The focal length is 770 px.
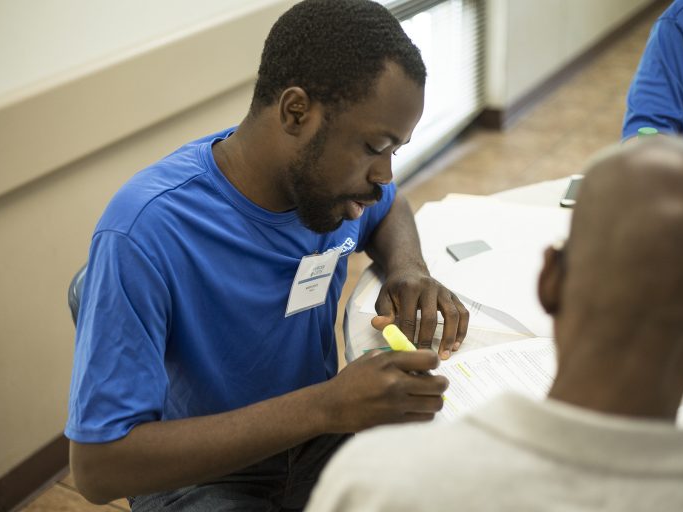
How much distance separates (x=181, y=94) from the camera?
2.35 meters

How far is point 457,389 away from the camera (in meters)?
1.24

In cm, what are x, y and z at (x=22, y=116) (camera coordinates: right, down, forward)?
(-79, -34, 189)

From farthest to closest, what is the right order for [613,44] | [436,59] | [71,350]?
1. [613,44]
2. [436,59]
3. [71,350]

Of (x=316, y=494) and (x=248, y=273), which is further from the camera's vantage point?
(x=248, y=273)

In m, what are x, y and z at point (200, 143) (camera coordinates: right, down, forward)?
(-0.25, -0.20, 1.38)

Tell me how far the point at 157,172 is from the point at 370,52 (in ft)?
1.32

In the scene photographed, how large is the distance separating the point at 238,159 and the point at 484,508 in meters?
0.86

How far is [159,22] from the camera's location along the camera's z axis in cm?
234

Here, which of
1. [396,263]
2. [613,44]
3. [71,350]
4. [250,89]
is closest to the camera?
[396,263]

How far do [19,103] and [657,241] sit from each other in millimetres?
1695

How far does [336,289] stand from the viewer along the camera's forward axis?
154 centimetres

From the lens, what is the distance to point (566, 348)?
0.63 metres

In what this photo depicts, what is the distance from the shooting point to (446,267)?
161 cm

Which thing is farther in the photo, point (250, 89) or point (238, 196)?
point (250, 89)

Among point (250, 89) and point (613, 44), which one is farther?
point (613, 44)

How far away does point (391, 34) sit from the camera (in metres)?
1.23

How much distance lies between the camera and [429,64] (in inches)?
153

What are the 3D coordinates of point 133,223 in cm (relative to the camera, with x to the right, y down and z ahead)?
(-31, -5, 116)

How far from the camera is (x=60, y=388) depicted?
7.36 feet

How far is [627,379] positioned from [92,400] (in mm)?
750

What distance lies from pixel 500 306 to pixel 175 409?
0.63 m

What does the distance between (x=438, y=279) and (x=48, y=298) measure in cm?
117
